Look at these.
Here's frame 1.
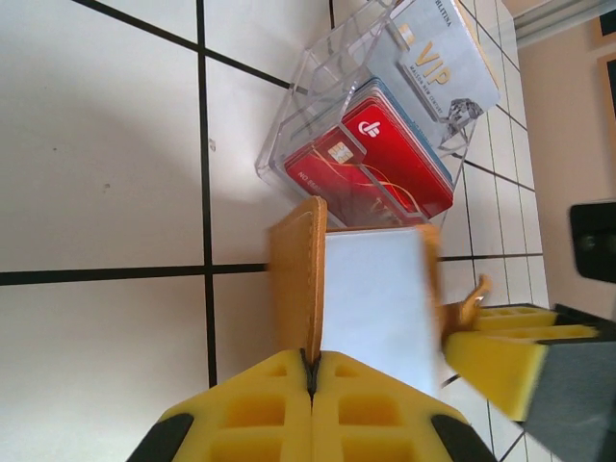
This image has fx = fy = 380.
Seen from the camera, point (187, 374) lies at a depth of 15.0 centimeters.
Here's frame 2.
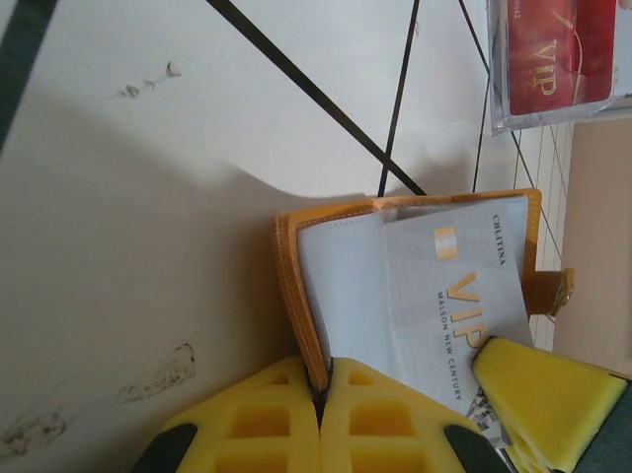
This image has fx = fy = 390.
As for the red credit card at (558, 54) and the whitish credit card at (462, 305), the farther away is the red credit card.
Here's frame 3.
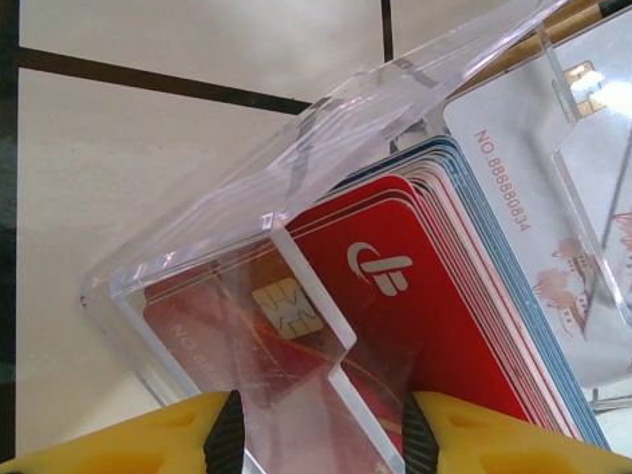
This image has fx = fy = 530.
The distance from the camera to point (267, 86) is 12.9 centimeters.
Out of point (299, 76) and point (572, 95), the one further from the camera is point (299, 76).
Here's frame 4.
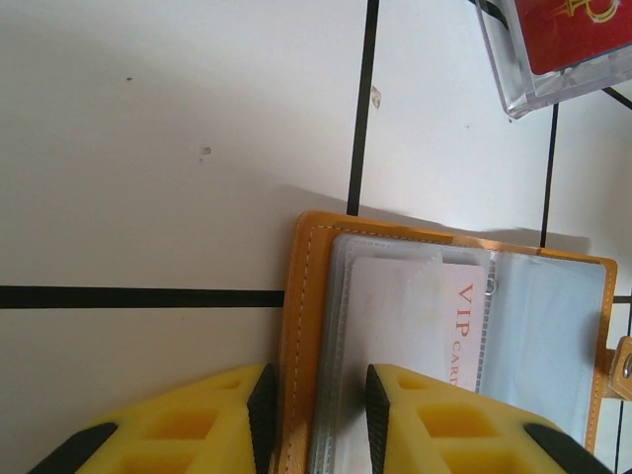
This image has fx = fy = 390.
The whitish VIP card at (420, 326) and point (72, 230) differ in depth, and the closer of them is point (72, 230).
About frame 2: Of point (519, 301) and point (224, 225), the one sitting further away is point (519, 301).
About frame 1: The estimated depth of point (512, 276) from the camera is 46.8 centimeters.
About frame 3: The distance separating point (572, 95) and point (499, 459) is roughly 7.4 centimeters.
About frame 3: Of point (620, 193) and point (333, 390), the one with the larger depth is point (620, 193).
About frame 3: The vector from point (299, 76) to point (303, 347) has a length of 7.8 centimeters.
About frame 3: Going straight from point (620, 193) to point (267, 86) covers 8.3 centimeters.
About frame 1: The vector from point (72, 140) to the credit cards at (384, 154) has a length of 13.2 centimeters.
